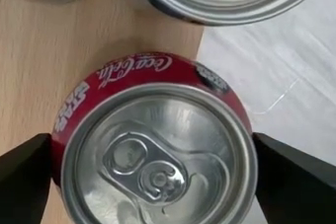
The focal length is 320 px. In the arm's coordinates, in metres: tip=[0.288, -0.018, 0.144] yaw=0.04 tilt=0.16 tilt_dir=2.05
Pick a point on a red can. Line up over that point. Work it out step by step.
Red can: pixel (150, 170)
Spot straight below the gripper: (156, 151)
Error right in the image ≈ -0.002 m
Error up in the image ≈ 0.001 m
Image right, in the arm's axes = (cos(yaw), sin(yaw)) = (cos(0.04), sin(0.04)) = (0.999, 0.040)
Image up, in the arm's axes = (-sin(yaw), cos(yaw)) = (-0.040, 0.999)
Move = error right × image right + error up × image up = -0.002 × (0.999, 0.040) + 0.001 × (-0.040, 0.999) = (-0.002, 0.001) m
New position = tip + move = (0.288, -0.018) + (-0.002, 0.001) = (0.286, -0.017) m
Length of the move = √((-0.002)² + 0.001²) = 0.002 m
Lined up to begin with (within 0.02 m)? 0.002 < 0.02, so yes
